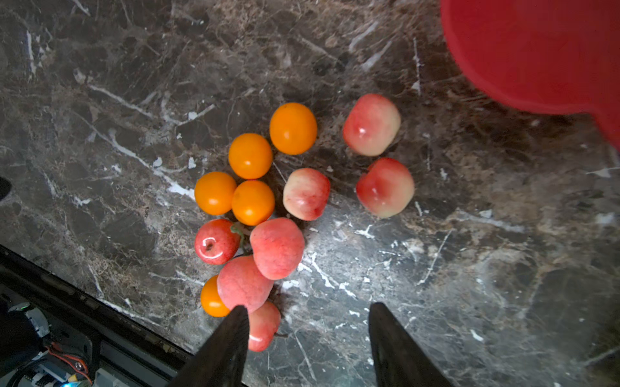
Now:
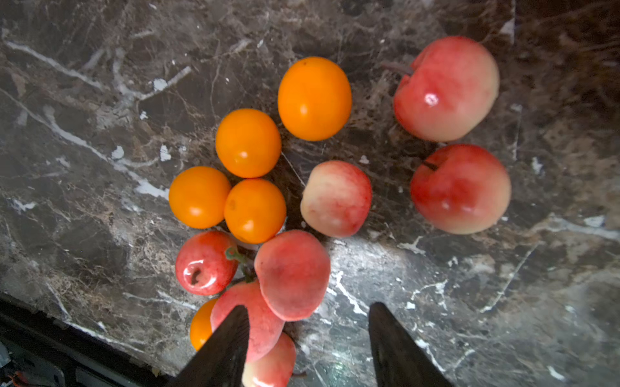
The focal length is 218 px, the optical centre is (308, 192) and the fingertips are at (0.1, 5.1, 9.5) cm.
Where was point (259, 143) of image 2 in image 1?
[257, 156]
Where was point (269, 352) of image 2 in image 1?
[258, 309]
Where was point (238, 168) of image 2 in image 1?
[242, 172]
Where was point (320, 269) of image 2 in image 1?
[295, 241]
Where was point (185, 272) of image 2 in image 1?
[202, 243]
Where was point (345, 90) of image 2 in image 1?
[312, 123]
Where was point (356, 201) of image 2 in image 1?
[315, 192]
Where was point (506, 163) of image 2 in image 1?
[423, 172]
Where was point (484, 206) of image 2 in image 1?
[396, 197]
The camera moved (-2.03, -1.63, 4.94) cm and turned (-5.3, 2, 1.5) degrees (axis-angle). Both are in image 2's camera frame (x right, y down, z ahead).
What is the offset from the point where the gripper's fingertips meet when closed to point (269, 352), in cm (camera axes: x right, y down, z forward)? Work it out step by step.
Match in image 1: (258, 309)
Lens distortion: small
Without the rotation = (258, 309) rotated by (5.3, -2, -1.5) degrees = (255, 286)
Parallax in y = 286 - 352 = -66 px
Pixels from centre = 286 - 192 = 94 px
Depth = (focal length × move down - pixels from centre × move ahead) / parallax = (218 × (-1.63) - 94 × 4.94) / (-66) = (-355.34 - 464.36) / (-66) = -819.7 / (-66) = 12.4 cm
Right of the camera ≈ -2.3 cm
Down from the camera ≈ 8.6 cm
Offset = (right, down, depth) - fingertips = (-2.3, 8.6, 12.4) - (0.1, 5.1, 9.5) = (-2.4, 3.5, 2.9) cm
Between the fingers? no
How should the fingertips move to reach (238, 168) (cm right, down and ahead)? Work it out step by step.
Match in image 1: (242, 172)
Lens distortion: small, but non-square pixels can throw off triangulation
Depth ≈ 10.7 cm
Right of the camera = (x - centre x) × depth / focal length = (238 - 308) × 10.7 / 218 = -3.4 cm
Down from the camera = (y - centre y) × depth / focal length = (168 - 192) × 10.7 / 218 = -1.2 cm
Offset = (right, down, depth) - fingertips = (-3.4, -1.2, 10.7) - (0.1, 5.1, 9.5) = (-3.5, -6.3, 1.2) cm
Between the fingers? no
